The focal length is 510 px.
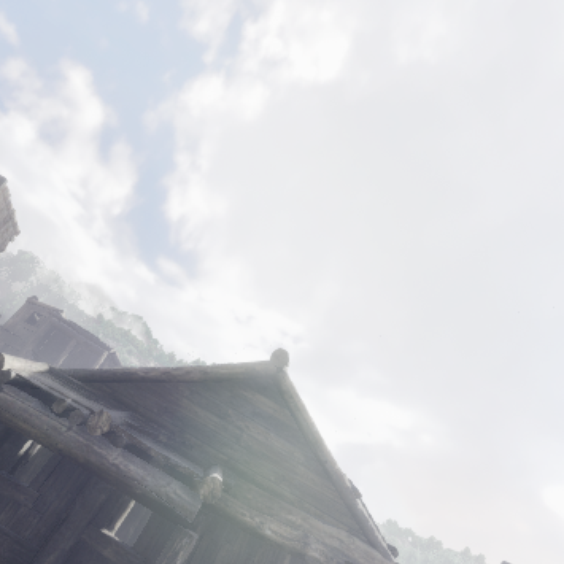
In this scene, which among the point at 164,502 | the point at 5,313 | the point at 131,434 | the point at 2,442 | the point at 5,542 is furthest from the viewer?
the point at 5,313

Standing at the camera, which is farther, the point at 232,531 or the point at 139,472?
the point at 232,531

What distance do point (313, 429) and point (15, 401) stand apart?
611 centimetres

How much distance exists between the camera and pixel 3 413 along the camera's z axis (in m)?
8.94

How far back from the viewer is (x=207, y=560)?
10526 millimetres

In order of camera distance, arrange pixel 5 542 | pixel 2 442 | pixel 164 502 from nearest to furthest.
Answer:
1. pixel 164 502
2. pixel 5 542
3. pixel 2 442

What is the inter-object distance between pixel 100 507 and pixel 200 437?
2344 millimetres

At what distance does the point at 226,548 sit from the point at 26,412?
4.86 m

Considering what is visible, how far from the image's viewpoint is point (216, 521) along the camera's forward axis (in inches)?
428

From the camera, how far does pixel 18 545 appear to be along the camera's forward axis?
9998 mm

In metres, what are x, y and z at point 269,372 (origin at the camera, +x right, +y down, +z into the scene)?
(-0.29, 2.04, 11.92)

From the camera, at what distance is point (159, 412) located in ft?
38.1

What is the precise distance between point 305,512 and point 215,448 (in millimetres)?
2369

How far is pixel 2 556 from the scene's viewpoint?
9893 mm

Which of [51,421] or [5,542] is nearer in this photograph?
[51,421]

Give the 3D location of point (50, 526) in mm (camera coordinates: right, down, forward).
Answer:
(-4489, 4687, 10226)

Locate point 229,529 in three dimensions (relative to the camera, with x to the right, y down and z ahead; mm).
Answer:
(-1077, 5063, 10838)

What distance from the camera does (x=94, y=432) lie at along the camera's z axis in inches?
359

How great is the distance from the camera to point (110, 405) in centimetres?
1140

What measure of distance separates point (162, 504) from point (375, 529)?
16.5 ft

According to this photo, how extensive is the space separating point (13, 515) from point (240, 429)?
467cm

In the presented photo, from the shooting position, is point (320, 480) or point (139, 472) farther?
point (320, 480)

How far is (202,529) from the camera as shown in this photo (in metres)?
10.5
